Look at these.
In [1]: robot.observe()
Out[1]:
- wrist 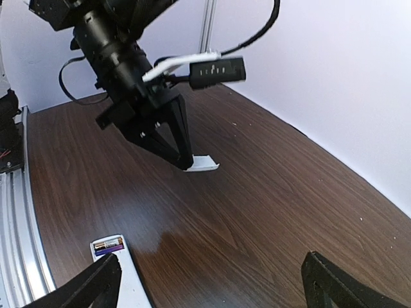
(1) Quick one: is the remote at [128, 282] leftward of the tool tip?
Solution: Yep
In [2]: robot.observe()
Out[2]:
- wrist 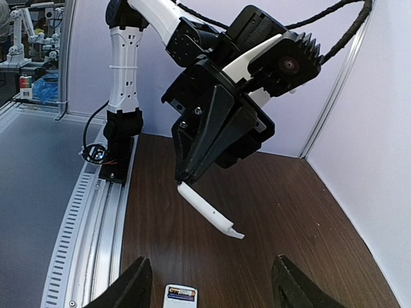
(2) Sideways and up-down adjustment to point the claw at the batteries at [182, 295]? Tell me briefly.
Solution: Jog 4.6cm to the left and 26.0cm down.
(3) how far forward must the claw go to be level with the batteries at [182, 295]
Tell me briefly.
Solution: I'd say 12.8cm.
